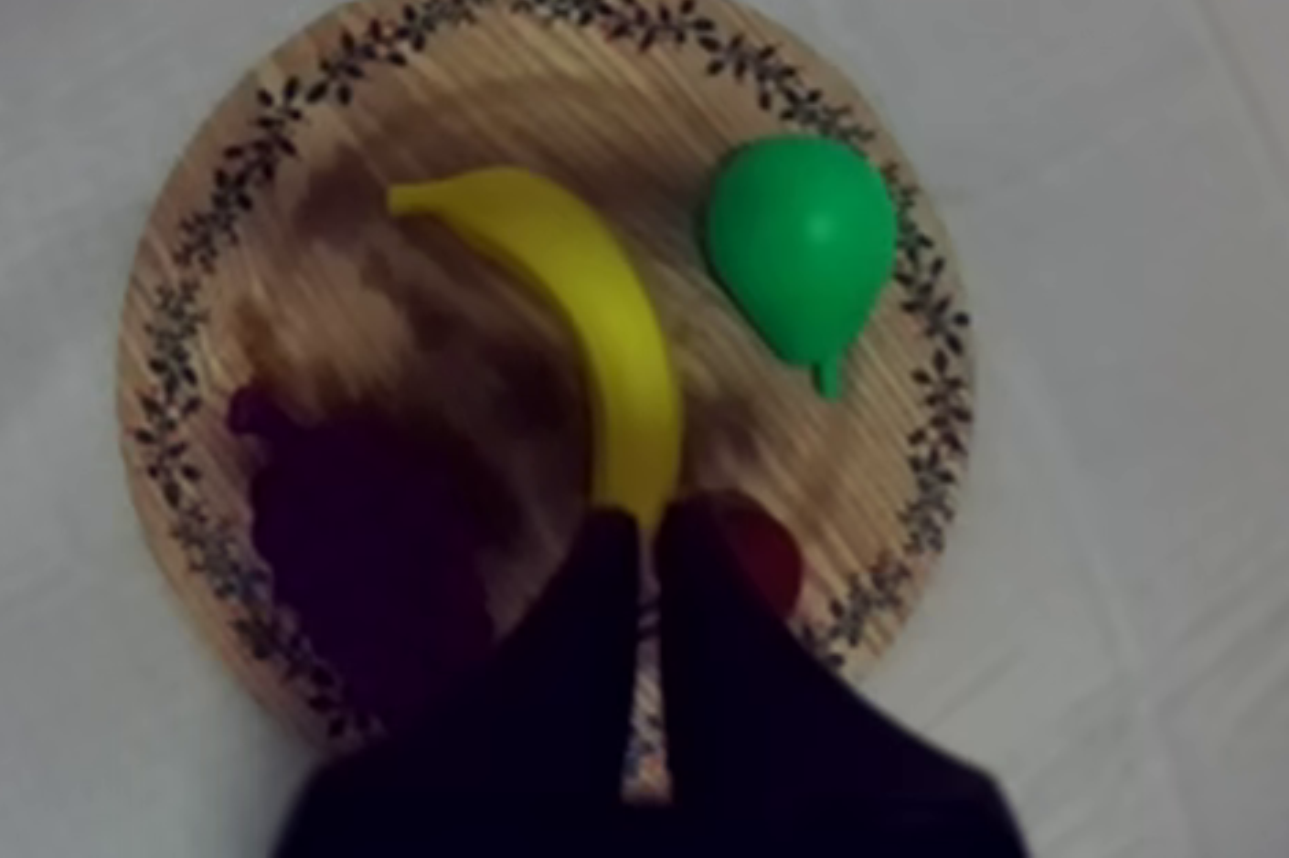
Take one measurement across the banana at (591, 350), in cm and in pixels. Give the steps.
Physical size ~ 12.1 cm
Edges: (466, 172), (677, 471)
Apparent size = sqrt((677 - 466)**2 + (471 - 172)**2) = 366 px
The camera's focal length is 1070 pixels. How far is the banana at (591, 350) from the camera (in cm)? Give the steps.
Distance = focal length * physical size / apparent size = 1070 * 12.1 / 366 = 35.4 cm
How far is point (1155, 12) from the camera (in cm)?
44.7
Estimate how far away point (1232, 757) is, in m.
0.423
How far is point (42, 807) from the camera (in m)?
0.305
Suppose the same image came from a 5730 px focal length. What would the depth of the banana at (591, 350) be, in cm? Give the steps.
Distance = focal length * physical size / apparent size = 5730 * 12.1 / 366 = 189.4 cm
